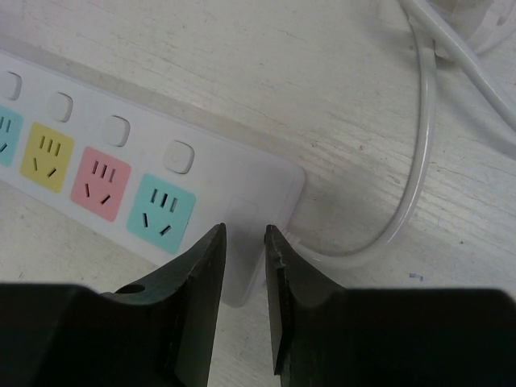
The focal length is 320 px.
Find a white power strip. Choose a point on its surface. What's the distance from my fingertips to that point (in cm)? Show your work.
Where the fingertips would meet: at (244, 233), depth ≈ 14.9 cm
White power strip: at (142, 176), depth ≈ 16.7 cm
Forward = object depth − fingertip depth = 16.7 − 14.9 = 1.8 cm
Right of the fingertips ≈ -5.5 cm
Down from the fingertips ≈ -2.8 cm
Straight-line distance = √(forward² + right² + down²) = √(1.8² + (-5.5)² + (-2.8)²) = 6.4 cm
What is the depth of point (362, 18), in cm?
16.4
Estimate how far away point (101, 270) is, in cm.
21.4
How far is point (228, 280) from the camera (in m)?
0.158
